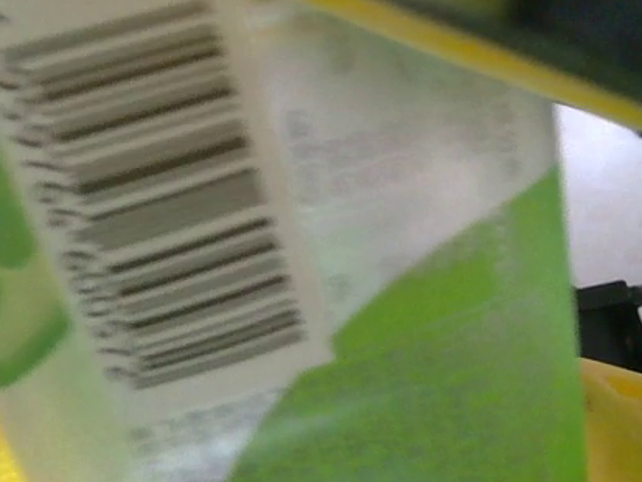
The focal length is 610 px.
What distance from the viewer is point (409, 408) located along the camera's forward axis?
5.7 cm

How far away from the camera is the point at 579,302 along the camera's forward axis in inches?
12.08

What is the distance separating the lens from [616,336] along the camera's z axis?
29.6 centimetres

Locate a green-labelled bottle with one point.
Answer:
(331,341)

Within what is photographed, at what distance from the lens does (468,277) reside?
0.175ft

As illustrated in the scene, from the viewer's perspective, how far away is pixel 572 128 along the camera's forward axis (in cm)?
56.9

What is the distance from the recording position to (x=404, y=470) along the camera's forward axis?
5.9cm

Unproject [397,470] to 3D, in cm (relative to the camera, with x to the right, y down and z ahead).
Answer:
(0.7, 2.2, 5.9)

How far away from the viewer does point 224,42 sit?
3.9 centimetres

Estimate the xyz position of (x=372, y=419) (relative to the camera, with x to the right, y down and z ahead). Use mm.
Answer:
(5, 16, 56)

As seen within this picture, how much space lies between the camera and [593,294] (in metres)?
0.309
